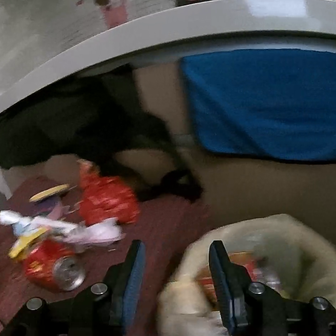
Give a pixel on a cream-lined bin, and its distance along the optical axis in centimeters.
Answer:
(326, 269), 20.6 centimeters

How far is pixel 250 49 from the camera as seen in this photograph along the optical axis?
0.848 feet

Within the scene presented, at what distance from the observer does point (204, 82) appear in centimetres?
30.4

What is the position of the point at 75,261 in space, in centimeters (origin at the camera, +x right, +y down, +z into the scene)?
(-13.5, 13.0, 27.5)

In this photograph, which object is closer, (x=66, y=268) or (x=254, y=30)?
(x=254, y=30)

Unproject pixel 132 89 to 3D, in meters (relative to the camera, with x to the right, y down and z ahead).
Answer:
(-0.055, -0.121, 0.319)

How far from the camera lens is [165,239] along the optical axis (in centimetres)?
33.1

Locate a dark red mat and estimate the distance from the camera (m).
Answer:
(140, 226), 0.368 m

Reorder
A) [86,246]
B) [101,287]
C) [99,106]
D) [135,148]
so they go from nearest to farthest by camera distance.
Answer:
1. [101,287]
2. [86,246]
3. [99,106]
4. [135,148]

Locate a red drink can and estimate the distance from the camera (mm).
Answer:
(53, 267), 246 mm

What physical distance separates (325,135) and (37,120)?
1.983 ft

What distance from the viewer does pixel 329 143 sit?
0.261m

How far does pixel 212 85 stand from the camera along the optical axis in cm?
30.3

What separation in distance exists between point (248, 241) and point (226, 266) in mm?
240

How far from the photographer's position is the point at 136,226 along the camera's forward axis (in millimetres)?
371

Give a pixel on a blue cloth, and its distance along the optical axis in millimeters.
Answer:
(291, 104), 266 millimeters

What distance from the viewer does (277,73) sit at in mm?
255

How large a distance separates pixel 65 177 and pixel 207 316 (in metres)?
0.529

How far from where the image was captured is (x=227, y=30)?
24.3 centimetres

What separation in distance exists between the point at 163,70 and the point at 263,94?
0.159 meters

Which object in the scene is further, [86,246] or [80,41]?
[80,41]
